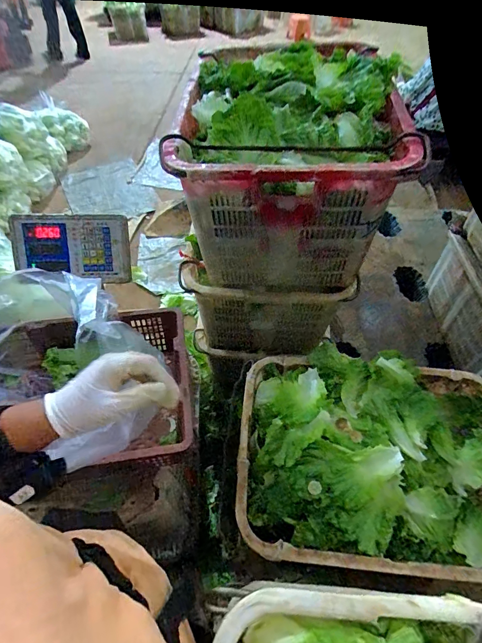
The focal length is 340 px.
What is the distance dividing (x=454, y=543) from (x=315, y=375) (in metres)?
0.492

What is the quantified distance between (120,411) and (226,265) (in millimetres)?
595

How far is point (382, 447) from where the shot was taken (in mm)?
778

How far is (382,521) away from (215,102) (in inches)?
41.08

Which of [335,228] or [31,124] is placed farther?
[31,124]

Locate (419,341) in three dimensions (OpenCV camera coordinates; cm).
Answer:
(74.5, 8.3, 140.4)

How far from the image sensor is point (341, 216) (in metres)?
0.686

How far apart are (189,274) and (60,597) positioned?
0.803 metres

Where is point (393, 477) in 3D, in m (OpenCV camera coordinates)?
(0.334, 0.344, 0.738)

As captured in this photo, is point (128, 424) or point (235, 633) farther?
point (128, 424)

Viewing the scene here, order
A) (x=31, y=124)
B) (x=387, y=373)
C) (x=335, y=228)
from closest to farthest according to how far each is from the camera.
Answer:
(x=335, y=228), (x=387, y=373), (x=31, y=124)

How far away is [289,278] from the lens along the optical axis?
2.761ft

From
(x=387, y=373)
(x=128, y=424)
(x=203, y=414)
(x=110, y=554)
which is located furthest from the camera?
(x=203, y=414)

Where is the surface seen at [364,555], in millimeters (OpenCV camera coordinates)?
(253, 482, 692)

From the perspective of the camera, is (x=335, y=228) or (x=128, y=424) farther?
(x=335, y=228)

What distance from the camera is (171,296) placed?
5.607ft

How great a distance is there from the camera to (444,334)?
54.75 inches

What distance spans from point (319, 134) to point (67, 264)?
59.7 cm

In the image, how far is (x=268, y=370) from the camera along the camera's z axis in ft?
3.126

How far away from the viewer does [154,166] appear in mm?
2387

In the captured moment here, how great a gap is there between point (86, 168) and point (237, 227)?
220.3 centimetres

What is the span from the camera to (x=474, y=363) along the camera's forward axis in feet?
3.852

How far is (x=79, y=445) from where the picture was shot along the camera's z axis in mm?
503
